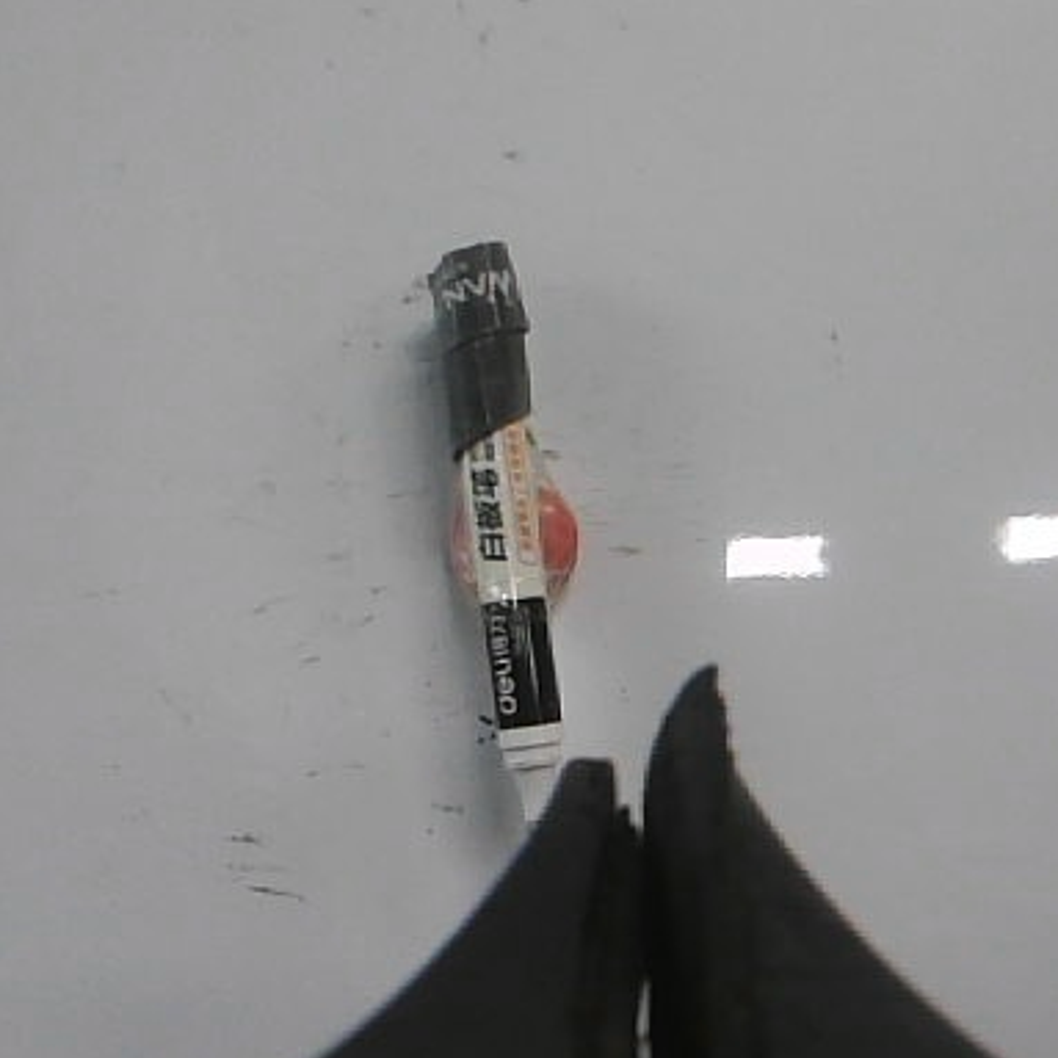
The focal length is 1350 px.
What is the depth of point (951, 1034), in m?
0.077
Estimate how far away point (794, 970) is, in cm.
8.4
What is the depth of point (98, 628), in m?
0.326
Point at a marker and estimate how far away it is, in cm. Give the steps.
Position in the image: (482, 327)
Edge pixels: (465, 535), (539, 527)
Size in the image = sqrt((539 - 465)**2 + (535 - 527)**2) = 74 px
Real size ~ 1.7 cm
Depth = focal length * real size / size in the image = 1350 * 1.7 / 74 = 31.0 cm
